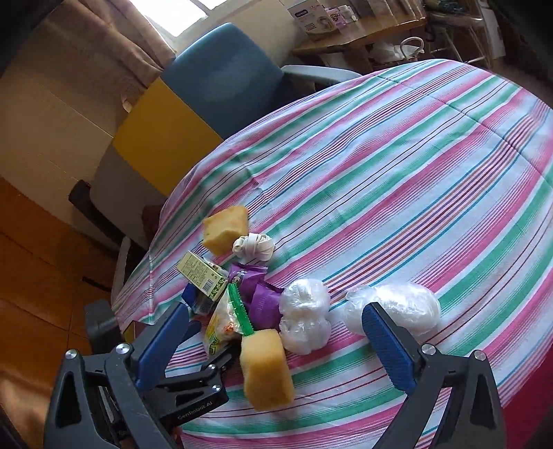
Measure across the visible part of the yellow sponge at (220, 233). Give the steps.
True size ≈ 7.2 cm
Opposite edges: (203, 242), (247, 220)
Apparent size = √((247 − 203)² + (242 − 220)²) = 49 px
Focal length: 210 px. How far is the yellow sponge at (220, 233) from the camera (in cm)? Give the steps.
Depth = focal length × true size ÷ apparent size = 210 × 7.2 ÷ 49 = 30.9 cm
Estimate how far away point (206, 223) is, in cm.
32.1
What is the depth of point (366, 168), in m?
0.233
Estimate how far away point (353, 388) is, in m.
0.138
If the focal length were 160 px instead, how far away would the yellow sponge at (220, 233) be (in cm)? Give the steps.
Depth = focal length × true size ÷ apparent size = 160 × 7.2 ÷ 49 = 23.5 cm
